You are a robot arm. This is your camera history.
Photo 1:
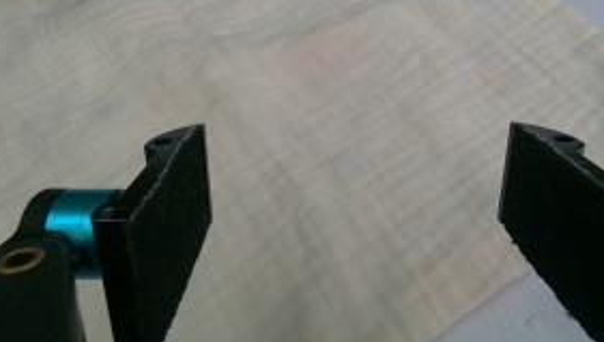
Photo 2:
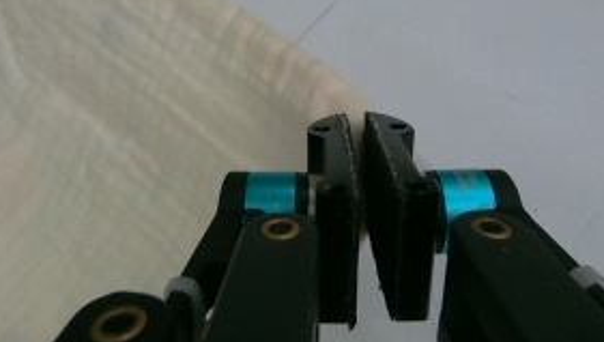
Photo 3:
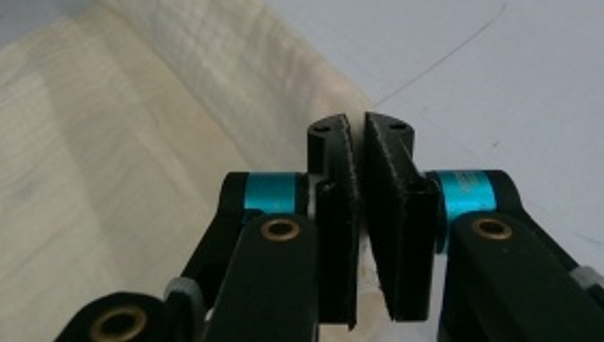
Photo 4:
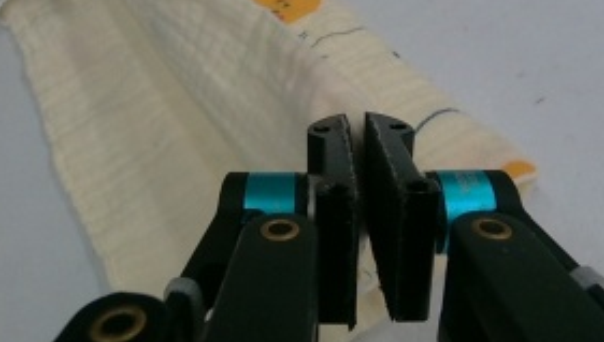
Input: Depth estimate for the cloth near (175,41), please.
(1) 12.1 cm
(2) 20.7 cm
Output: 2
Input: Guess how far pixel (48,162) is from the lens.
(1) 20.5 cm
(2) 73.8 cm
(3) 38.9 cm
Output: 1
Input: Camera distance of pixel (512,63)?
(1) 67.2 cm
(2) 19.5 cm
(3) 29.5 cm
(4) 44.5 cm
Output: 2
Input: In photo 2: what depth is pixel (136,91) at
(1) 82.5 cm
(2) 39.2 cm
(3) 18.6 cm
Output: 3
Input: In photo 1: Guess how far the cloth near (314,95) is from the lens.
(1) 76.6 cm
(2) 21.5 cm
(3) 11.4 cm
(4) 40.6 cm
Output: 2
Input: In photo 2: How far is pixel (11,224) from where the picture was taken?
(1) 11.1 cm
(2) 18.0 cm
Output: 2
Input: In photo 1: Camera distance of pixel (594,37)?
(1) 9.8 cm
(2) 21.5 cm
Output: 2
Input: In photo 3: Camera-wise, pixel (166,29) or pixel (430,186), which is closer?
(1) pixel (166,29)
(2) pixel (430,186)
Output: 2
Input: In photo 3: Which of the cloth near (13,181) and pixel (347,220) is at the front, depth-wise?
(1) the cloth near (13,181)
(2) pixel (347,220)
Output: 2
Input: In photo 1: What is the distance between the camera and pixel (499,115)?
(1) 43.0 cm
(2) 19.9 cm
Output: 2
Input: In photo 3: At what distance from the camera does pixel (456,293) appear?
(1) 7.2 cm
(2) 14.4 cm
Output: 1
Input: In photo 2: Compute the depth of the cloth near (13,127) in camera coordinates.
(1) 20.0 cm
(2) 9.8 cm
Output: 1
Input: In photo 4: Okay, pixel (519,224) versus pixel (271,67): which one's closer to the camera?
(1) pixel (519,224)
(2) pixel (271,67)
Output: 1
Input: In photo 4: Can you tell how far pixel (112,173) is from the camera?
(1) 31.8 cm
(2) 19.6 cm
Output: 2
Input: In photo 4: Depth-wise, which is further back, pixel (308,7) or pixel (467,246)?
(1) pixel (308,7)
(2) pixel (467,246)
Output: 1
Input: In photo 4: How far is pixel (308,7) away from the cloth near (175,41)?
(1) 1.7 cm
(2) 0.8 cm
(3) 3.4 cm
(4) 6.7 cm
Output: 4
